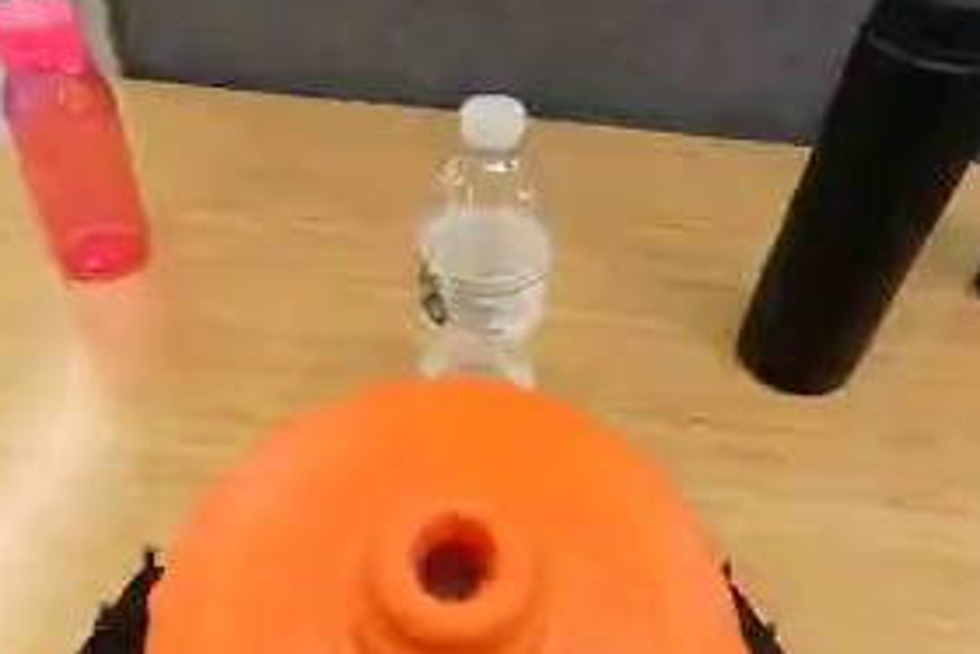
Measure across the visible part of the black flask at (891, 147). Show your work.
True span ≈ 7.0 cm
Edges: (827, 116), (956, 180)
Span in pixels = √((956 − 827)² + (180 − 116)²) = 144 px
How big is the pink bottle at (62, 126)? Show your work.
True span ≈ 17.9 cm
Edges: (10, 2), (125, 273)
Span in pixels = √((125 − 10)² + (273 − 2)²) = 294 px
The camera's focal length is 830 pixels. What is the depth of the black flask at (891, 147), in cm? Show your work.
Distance from the camera = focal length × true span ÷ span in pixels = 830 × 7.0 ÷ 144 = 40.3 cm
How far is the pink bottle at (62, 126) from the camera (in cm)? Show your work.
Distance from the camera = focal length × true span ÷ span in pixels = 830 × 17.9 ÷ 294 = 50.5 cm
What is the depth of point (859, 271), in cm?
45.8
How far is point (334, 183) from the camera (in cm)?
68.5
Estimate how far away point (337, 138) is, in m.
0.74
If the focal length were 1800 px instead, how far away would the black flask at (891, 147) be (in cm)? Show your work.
Distance from the camera = focal length × true span ÷ span in pixels = 1800 × 7.0 ÷ 144 = 87.5 cm
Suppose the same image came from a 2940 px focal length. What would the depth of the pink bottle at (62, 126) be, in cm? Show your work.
Distance from the camera = focal length × true span ÷ span in pixels = 2940 × 17.9 ÷ 294 = 179.0 cm
